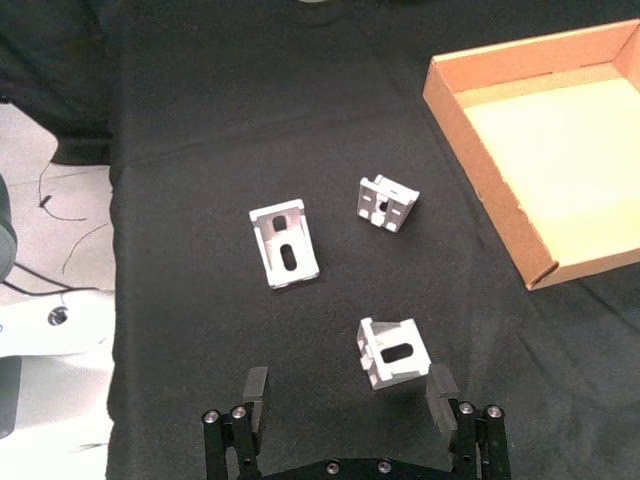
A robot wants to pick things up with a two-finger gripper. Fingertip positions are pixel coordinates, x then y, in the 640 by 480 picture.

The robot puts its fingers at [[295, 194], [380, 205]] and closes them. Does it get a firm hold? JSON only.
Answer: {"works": false, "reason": "finger_hits_object"}

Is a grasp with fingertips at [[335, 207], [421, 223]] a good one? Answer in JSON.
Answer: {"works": true}

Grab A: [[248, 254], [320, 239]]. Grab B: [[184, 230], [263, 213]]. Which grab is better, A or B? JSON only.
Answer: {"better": "A", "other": "slips"}

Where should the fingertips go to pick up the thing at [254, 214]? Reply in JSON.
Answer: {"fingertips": [[244, 257], [324, 236]]}

